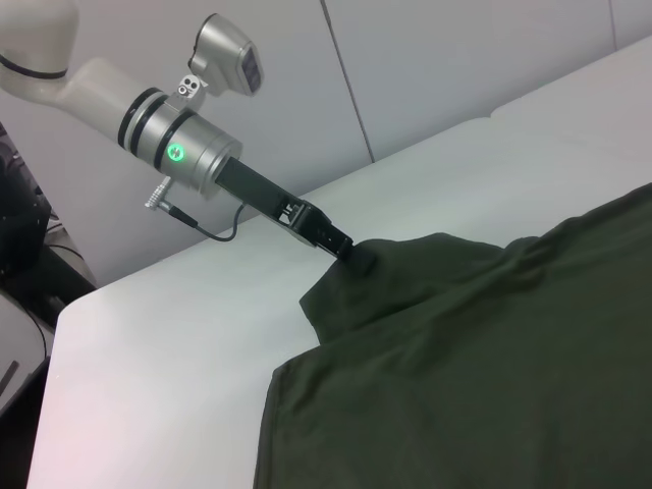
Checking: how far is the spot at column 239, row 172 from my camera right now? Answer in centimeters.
46.9 centimeters

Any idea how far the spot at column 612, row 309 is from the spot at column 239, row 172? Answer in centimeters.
28.1 centimeters

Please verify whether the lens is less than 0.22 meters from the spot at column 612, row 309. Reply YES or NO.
NO

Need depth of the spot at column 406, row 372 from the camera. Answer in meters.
0.430 meters

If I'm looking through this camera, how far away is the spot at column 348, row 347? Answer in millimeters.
472 millimeters

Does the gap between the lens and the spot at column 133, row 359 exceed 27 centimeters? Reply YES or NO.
YES

